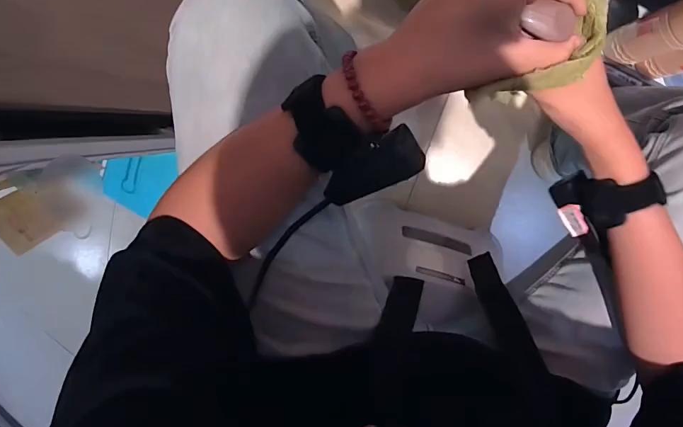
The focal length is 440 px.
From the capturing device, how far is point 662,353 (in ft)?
0.827

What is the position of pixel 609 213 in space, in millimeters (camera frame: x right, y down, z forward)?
(188, 5, 268)

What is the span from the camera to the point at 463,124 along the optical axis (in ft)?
2.450

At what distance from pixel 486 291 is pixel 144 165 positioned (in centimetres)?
53.2

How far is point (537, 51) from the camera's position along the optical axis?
21.6cm

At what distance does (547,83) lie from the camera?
0.223 metres

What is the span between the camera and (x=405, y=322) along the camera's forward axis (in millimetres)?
411

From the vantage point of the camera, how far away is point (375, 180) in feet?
0.984

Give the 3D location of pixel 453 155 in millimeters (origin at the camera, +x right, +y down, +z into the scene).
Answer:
(200, -105, 756)

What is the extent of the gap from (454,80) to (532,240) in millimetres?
611

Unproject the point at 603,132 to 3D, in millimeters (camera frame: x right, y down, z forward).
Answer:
(174, -52, 249)

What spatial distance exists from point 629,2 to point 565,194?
42.2cm

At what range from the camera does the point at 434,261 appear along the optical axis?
57.6 cm

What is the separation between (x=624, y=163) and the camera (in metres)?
0.250

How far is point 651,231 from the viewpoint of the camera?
24.8cm
